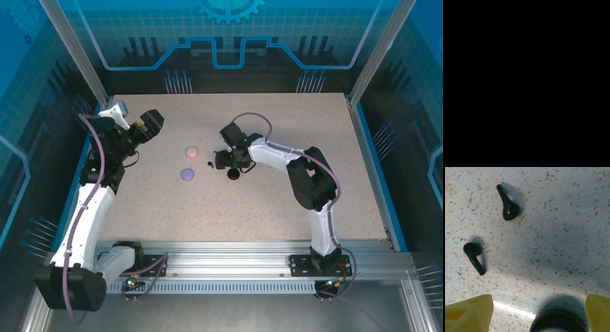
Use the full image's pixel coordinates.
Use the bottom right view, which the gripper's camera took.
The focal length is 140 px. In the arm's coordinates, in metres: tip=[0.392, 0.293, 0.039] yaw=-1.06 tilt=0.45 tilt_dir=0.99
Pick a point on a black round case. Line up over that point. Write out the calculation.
Black round case: at (558, 321)
Going straight down, the gripper lands at: (545, 288)
Offset right in the picture ≈ 0.012 m
Offset up in the picture ≈ -0.021 m
Picture right, in the arm's axes = (cos(yaw), sin(yaw)) = (cos(-1.06), sin(-1.06)) = (0.489, -0.872)
Picture up, in the arm's axes = (-sin(yaw), cos(yaw)) = (0.872, 0.489)
Move = offset right × picture right + offset up × picture up = 0.012 × (0.489, -0.872) + (-0.021) × (0.872, 0.489) = (-0.012, -0.021) m
New position = tip + move = (0.392, 0.293) + (-0.012, -0.021) = (0.380, 0.272) m
Length of the move = √((-0.012)² + (-0.021)²) = 0.024 m
Already lined up (within 0.02 m)? 0.024 ≥ 0.02, so no
